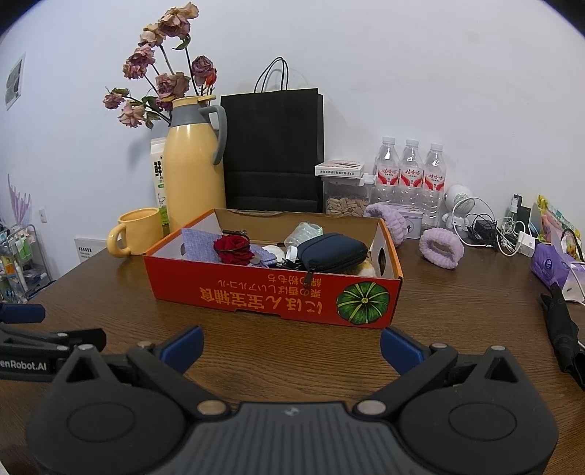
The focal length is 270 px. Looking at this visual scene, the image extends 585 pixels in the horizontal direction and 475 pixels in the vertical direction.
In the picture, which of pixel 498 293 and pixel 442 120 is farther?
pixel 442 120

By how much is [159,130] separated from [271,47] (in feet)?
1.480

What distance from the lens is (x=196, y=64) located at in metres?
0.467

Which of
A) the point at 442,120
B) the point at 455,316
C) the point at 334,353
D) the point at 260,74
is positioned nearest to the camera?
the point at 334,353

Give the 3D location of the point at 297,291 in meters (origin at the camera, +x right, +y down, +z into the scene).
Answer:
(0.004, 0.031, 0.305)

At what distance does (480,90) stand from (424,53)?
180 mm

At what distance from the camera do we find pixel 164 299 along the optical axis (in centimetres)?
35.8

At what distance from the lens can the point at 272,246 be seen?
0.503 metres

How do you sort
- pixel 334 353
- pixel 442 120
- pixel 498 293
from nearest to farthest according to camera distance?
1. pixel 334 353
2. pixel 498 293
3. pixel 442 120

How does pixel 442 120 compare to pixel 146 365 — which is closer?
pixel 146 365

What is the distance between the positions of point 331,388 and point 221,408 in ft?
0.675

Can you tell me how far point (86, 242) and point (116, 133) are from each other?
0.584 meters

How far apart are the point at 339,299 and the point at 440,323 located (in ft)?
0.484

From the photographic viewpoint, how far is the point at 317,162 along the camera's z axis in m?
0.583

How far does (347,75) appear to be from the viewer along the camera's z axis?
22.53 inches

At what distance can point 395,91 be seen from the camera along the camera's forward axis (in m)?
0.561

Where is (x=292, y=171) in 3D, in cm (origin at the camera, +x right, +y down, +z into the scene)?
(-0.1, -21.6, 61.1)

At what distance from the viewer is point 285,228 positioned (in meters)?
0.519

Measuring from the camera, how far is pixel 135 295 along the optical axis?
0.371 meters

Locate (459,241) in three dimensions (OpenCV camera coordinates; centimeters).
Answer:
(30.7, -4.0, 43.6)

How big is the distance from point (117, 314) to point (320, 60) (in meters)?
0.730

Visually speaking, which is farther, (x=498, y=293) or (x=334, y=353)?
(x=498, y=293)

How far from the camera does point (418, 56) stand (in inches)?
19.56
